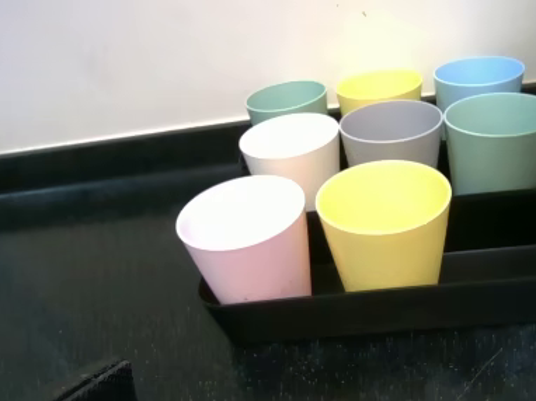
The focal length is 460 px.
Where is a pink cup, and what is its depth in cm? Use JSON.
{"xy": [242, 222], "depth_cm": 31.2}
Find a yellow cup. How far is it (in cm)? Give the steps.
Pixel: (394, 251)
Opposite edges: (325, 229), (446, 219)
Span in pixels = √((446 − 325)² + (229 − 219)²) = 121 px
True span ≈ 7.0 cm
Depth = focal length × true span ÷ span in pixels = 460 × 7.0 ÷ 121 = 26.6 cm
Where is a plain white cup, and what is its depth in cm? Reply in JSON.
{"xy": [298, 163], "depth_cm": 34.0}
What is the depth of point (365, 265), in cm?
26.8
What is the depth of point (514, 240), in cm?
33.6
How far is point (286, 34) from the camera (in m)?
0.479
